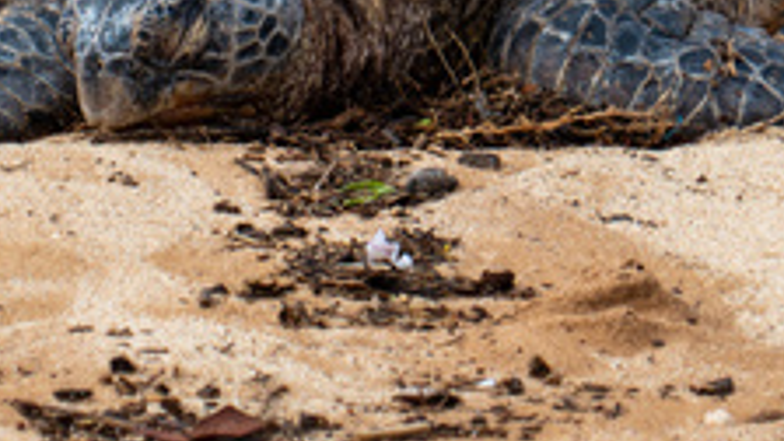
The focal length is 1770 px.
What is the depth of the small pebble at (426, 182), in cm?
387.6
